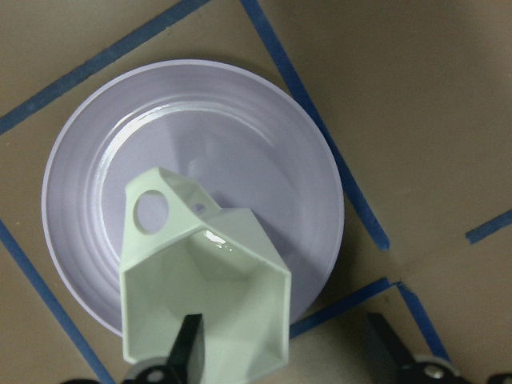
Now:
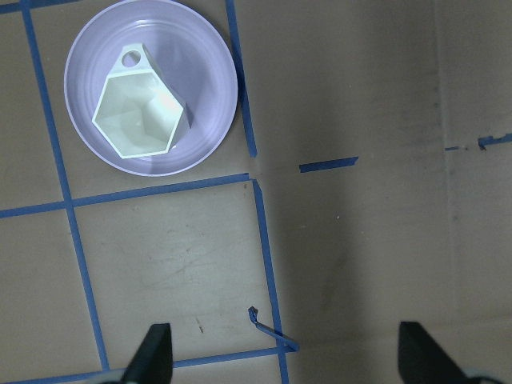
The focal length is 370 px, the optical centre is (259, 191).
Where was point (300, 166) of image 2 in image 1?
[467, 235]
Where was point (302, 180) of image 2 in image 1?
[476, 255]
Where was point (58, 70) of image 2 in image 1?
[39, 233]
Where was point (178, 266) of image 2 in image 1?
out of view
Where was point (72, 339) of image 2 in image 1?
out of view
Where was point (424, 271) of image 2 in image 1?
out of view
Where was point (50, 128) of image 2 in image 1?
[60, 320]
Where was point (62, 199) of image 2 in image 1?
out of view
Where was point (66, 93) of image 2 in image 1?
[61, 273]
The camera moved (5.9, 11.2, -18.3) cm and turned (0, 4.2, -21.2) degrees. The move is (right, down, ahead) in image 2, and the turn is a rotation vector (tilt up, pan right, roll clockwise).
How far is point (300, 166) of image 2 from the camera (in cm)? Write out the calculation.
In image 1: (467, 235)
Lens distortion: small
Without the rotation = (467, 235) rotated by (0, -4.2, 21.2) degrees = (405, 298)
Parallax in y = 298 − 166 = 132 px
Pixels from centre = 298 − 191 = 107 px
Depth = (focal length × move down − pixels from centre × move ahead) ÷ parallax = (370 × 11.2 − 107 × (-18.3)) ÷ 132 = (4144 − (-1958.1)) ÷ 132 = 6102.1 ÷ 132 = 46.2 cm
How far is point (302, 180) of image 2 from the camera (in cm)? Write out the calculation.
In image 1: (476, 255)
Lens distortion: small
Without the rotation = (476, 255) rotated by (0, -4.2, 21.2) degrees = (406, 319)
Parallax in y = 319 − 180 = 139 px
Pixels from centre = 319 − 191 = 128 px
Depth = (focal length × move down − pixels from centre × move ahead) ÷ parallax = (370 × 11.2 − 128 × (-18.3)) ÷ 139 = (4144 − (-2342.4)) ÷ 139 = 6486.4 ÷ 139 = 46.7 cm
